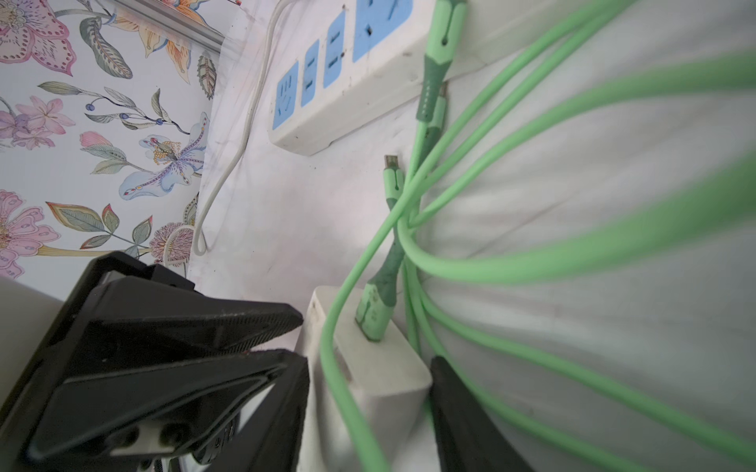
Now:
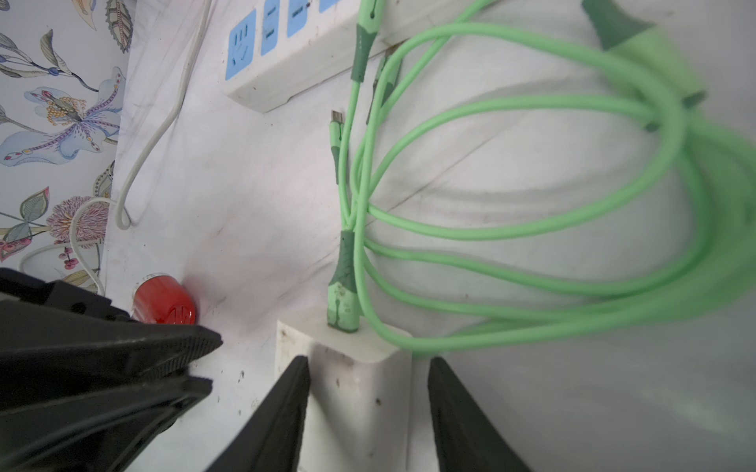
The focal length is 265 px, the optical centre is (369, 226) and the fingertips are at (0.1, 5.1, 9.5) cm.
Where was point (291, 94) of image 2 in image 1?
[331, 139]
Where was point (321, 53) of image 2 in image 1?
[355, 102]
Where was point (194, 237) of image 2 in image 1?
[250, 269]
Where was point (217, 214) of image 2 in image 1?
[269, 251]
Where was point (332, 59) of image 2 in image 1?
[369, 106]
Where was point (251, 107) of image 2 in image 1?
[296, 152]
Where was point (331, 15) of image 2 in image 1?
[364, 65]
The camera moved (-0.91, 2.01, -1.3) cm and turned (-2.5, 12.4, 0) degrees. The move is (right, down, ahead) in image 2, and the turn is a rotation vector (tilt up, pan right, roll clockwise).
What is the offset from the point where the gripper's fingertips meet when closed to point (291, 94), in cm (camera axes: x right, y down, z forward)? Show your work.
Same point in image 1: (331, 139)
Lens distortion: small, but non-square pixels can throw off triangulation
Depth ≈ 16.9 cm
Right of the camera ≈ -5.0 cm
Down from the camera ≈ -7.8 cm
Offset = (right, down, depth) − fingertips = (-5.0, -7.8, 16.9) − (0.1, 5.1, 9.5) = (-5.1, -12.9, 7.4) cm
If I closed now, would that point be between the fingertips? no
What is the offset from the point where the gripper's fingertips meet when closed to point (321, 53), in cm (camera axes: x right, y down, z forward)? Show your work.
Same point in image 1: (355, 102)
Lens distortion: small, but non-square pixels can throw off triangulation
Depth ≈ 13.6 cm
Right of the camera ≈ -2.5 cm
Down from the camera ≈ -8.3 cm
Offset = (right, down, depth) − fingertips = (-2.5, -8.3, 13.6) − (0.1, 5.1, 9.5) = (-2.6, -13.4, 4.1) cm
If I closed now, would that point be between the fingertips? no
